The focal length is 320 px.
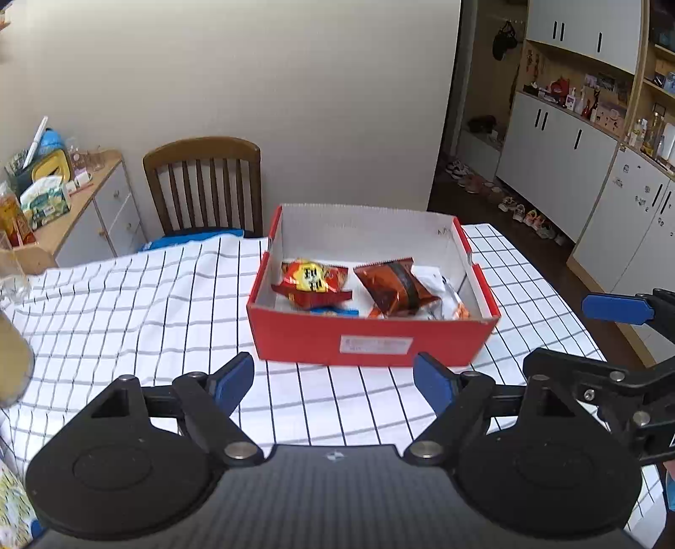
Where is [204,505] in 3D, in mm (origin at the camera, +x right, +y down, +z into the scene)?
(-23, 39, 42)

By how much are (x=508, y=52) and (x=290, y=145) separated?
8.237ft

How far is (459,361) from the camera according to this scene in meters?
0.380

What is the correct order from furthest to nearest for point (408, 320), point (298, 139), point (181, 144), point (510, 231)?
point (510, 231) > point (298, 139) > point (181, 144) > point (408, 320)

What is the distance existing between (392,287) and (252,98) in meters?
0.904

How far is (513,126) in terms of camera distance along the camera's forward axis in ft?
6.566

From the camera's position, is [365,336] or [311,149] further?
[311,149]

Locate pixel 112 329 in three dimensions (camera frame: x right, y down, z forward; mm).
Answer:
(-345, 75, 399)

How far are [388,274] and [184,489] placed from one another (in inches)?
14.94

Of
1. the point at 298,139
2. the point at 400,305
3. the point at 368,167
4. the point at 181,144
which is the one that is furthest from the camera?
the point at 368,167

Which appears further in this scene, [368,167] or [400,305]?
[368,167]

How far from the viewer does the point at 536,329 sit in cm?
44.2

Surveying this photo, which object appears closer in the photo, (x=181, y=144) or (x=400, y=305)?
(x=400, y=305)

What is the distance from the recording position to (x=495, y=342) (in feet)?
1.391

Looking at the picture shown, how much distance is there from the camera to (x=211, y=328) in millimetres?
422

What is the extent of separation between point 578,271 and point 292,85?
2.075 meters

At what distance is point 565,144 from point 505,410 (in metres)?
2.342

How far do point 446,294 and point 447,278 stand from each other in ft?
0.260

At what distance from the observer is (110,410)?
0.234 ft

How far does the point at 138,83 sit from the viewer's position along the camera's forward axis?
29.55 inches

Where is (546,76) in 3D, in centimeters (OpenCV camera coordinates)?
(171.9, -164.9, 169.4)

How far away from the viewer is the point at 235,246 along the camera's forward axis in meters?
0.551

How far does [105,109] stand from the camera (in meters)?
0.760
